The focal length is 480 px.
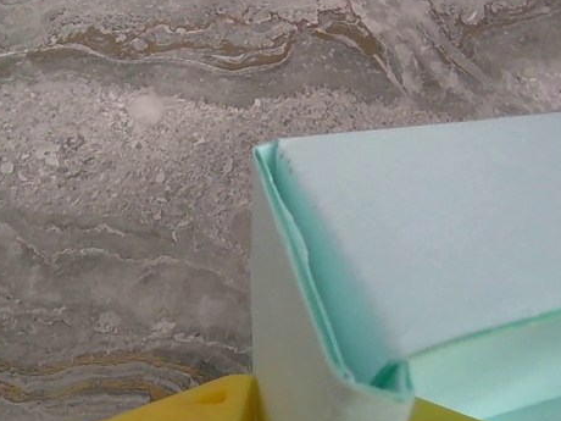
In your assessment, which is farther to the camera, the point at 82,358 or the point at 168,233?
the point at 168,233

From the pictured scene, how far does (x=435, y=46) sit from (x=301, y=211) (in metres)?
0.182

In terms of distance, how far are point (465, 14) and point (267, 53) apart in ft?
0.343

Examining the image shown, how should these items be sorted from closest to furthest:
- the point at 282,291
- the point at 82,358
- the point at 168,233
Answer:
the point at 282,291 → the point at 82,358 → the point at 168,233

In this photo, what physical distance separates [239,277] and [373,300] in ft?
0.342

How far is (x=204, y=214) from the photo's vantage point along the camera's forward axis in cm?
15.5

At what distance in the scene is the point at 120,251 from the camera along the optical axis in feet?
0.471

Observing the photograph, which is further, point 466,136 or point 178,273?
point 178,273

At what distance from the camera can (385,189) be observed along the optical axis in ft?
0.199

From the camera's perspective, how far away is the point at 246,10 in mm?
196

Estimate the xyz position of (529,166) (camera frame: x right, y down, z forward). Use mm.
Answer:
(35, -6, 67)

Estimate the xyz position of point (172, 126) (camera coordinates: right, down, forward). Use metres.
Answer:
(-0.037, -0.029, 0.166)

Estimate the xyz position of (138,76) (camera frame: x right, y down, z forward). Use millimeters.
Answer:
(-51, -48, 171)

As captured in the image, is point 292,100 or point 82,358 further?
point 292,100

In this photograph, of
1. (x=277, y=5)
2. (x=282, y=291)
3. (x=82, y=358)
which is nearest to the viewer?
(x=282, y=291)

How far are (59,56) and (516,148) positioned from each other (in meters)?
0.155

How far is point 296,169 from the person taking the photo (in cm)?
6.3

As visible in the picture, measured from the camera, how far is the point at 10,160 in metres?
0.148

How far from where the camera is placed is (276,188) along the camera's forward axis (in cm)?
6.4

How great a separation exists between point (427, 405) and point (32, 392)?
0.102 m

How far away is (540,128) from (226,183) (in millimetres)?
105

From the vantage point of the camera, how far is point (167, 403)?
76 millimetres

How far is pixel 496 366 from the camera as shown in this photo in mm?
122
